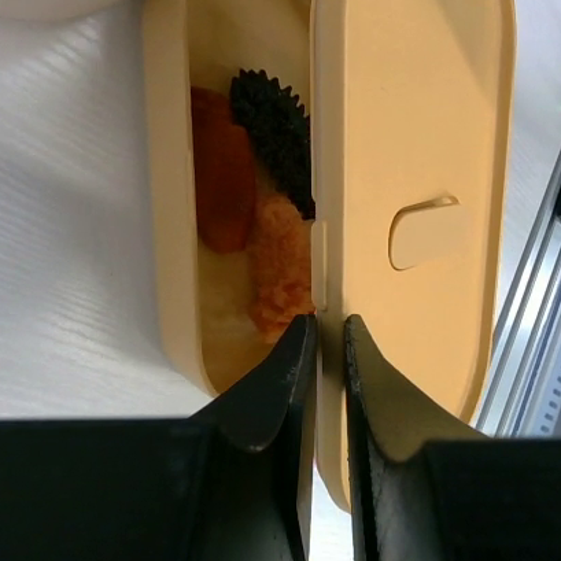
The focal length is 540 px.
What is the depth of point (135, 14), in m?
0.199
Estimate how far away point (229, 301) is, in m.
0.234
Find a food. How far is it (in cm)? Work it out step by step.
Pixel: (225, 184)
Endpoints: (222, 95), (229, 252)
Size in the image = √((229 - 222)² + (252 - 95)²) = 157 px
Real size ≈ 6.2 cm
Depth = focal length × real size / size in the image = 540 × 6.2 / 157 = 21.3 cm
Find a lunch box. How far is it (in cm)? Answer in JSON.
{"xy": [170, 246], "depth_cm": 19.4}
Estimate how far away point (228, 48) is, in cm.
21.8
